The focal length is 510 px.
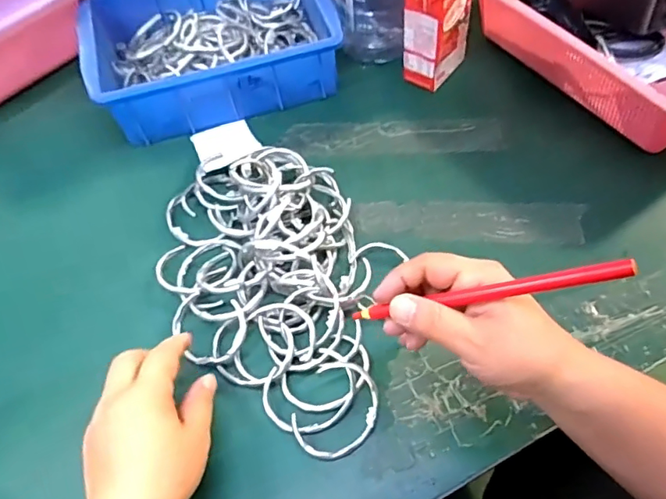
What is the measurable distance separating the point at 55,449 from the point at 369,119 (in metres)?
0.400

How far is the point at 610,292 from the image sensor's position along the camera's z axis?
411mm

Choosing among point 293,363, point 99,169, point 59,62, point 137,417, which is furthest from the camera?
point 59,62

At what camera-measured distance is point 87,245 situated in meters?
0.485

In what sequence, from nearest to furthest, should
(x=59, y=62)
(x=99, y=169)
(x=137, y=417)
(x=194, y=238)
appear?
(x=137, y=417), (x=194, y=238), (x=99, y=169), (x=59, y=62)

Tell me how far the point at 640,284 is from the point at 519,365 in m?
0.208

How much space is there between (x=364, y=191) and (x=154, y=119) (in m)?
0.216

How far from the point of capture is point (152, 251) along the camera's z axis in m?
0.468

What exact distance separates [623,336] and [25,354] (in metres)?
0.477

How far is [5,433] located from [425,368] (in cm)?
31.6

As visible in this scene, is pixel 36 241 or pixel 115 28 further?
pixel 115 28

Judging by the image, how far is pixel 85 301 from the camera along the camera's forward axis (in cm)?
45.5

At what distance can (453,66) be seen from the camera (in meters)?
0.549

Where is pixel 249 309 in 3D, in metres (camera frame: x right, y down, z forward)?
(-0.064, 0.047, 0.404)

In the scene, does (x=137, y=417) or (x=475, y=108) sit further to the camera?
(x=475, y=108)

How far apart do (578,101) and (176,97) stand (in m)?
0.396

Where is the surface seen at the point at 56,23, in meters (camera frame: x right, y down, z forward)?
(-0.283, -0.233, 0.557)

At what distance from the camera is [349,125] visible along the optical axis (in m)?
0.535

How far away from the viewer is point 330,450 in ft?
1.189

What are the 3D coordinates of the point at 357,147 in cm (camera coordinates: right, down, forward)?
(2.6, -10.1, 51.3)

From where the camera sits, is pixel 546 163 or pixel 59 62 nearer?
pixel 546 163

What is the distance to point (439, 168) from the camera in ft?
1.604

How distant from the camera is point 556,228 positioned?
17.54 inches
